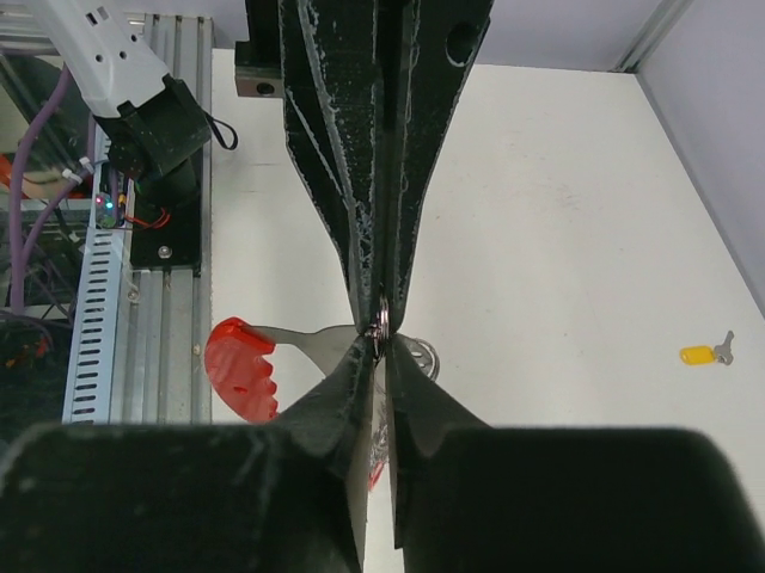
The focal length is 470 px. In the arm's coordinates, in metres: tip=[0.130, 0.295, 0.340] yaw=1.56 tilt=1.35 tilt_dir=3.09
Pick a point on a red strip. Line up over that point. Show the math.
Red strip: at (239, 368)
Going straight down, the gripper lands at: (379, 344)
Offset right in the picture ≈ -0.048 m
Offset up in the picture ≈ 0.002 m
Picture right, in the arm's axes = (cos(yaw), sin(yaw)) = (cos(1.56), sin(1.56)) = (0.011, 1.000)
Picture up, in the arm's axes = (-sin(yaw), cos(yaw)) = (-1.000, 0.011)
Move = offset right × picture right + offset up × picture up = -0.048 × (0.011, 1.000) + 0.002 × (-1.000, 0.011) = (-0.003, -0.048) m
Target = tip + move = (0.130, 0.295) + (-0.003, -0.048) = (0.127, 0.247) m
Distance to move = √((-0.003)² + (-0.048)²) = 0.048 m
Lined up before the move (within 0.02 m)? 0.048 ≥ 0.02, so no
